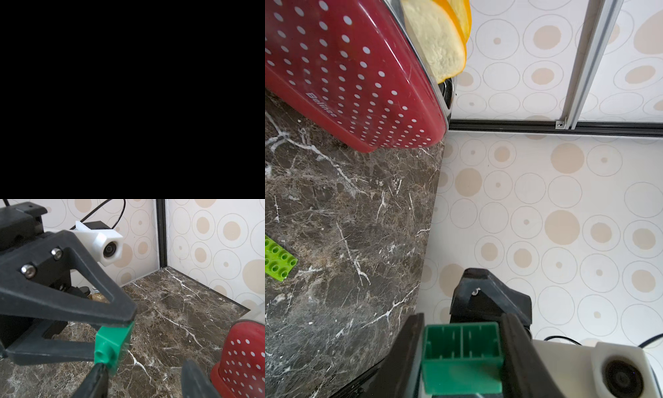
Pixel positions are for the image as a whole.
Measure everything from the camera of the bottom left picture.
Hey, is the hand aimed at the brick at 113,348 to within about 0.4in? Yes or no?

No

